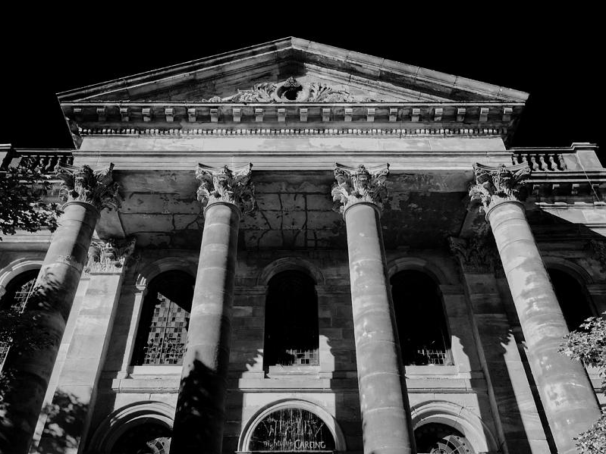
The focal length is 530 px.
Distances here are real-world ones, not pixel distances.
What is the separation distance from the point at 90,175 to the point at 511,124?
12.4m

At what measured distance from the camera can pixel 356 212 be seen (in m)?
13.8

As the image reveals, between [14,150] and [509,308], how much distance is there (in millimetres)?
18148

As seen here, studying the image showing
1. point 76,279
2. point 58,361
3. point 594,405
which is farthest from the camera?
point 58,361

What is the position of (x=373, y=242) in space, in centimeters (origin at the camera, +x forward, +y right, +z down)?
(1303, 173, 39)

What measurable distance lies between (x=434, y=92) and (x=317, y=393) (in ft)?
31.7

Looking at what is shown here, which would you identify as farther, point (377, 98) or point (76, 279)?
point (377, 98)

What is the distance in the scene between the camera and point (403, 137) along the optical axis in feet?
51.9

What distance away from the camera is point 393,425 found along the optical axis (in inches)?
386

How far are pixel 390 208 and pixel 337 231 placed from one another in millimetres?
1923

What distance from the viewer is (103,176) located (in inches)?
572

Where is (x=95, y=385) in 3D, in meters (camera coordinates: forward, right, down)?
(14.55, -5.77, 4.40)

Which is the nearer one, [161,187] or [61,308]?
[61,308]

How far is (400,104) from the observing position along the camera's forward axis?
1569cm

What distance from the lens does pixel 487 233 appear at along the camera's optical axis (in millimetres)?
17200

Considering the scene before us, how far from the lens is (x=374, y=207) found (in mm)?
14038

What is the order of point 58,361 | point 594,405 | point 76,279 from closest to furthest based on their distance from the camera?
1. point 594,405
2. point 76,279
3. point 58,361

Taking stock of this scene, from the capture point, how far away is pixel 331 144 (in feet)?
51.3

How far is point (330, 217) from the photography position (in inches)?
668

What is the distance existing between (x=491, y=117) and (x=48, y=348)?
13.5 metres

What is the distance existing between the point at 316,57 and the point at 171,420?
11.8 metres

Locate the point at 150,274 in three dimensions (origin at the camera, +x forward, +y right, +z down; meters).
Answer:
(17.56, -5.10, 1.60)

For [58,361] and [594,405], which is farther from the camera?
[58,361]
